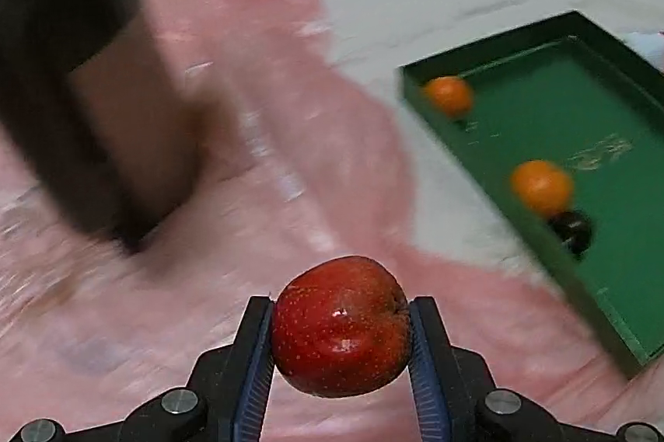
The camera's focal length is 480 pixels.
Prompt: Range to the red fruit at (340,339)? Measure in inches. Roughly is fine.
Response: 4 inches.

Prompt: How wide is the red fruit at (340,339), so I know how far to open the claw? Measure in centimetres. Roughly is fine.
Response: 3 centimetres.

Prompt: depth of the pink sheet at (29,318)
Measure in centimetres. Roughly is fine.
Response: 28 centimetres.

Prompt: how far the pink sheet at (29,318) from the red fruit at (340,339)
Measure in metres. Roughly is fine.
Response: 0.29 metres.

